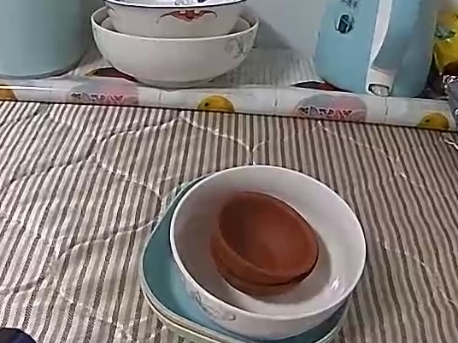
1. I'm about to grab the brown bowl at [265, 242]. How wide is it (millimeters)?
68 mm
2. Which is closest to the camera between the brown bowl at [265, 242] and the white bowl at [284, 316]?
The white bowl
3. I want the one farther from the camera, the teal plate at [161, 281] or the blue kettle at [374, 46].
The blue kettle
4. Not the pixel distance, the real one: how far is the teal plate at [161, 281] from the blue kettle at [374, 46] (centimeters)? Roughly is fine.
37 cm
